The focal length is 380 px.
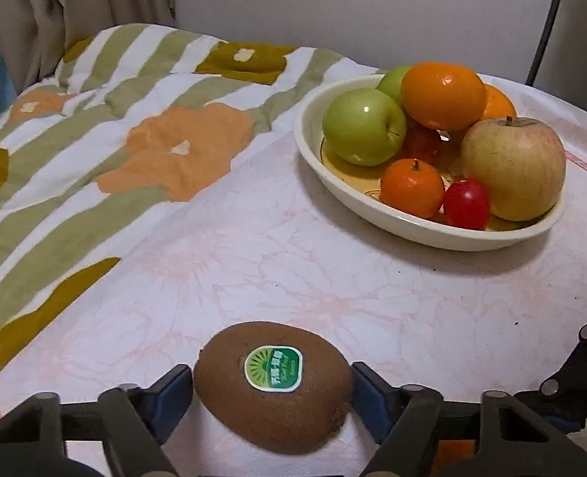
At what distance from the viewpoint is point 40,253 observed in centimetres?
44.3

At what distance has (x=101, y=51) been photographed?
0.840m

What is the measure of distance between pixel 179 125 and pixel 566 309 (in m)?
0.627

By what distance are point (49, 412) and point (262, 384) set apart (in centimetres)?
7.3

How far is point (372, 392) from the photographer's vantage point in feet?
0.390

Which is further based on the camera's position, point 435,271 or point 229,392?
point 435,271

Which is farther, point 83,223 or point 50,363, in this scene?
point 83,223

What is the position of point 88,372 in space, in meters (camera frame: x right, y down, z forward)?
(-0.102, 0.065, 0.162)

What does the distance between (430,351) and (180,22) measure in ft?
4.751

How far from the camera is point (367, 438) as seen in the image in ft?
0.472

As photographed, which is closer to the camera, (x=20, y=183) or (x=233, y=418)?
(x=233, y=418)

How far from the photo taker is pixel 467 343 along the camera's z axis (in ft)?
0.572

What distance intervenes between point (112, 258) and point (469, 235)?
0.409 meters

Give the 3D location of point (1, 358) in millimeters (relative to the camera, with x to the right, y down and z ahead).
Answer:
(-360, 137, 349)

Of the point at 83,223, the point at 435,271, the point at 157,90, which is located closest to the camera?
the point at 435,271

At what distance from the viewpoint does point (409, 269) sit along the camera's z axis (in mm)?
206

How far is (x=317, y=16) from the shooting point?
971 millimetres

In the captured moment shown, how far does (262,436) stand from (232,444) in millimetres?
28

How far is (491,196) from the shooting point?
20.4cm

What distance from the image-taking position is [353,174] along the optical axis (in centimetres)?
25.5

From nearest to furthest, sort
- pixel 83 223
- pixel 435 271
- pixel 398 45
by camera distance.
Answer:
pixel 435 271 < pixel 83 223 < pixel 398 45

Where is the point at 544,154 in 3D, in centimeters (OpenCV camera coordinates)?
(14.3, -5.2, 18.0)

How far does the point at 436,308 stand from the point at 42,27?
3.714ft
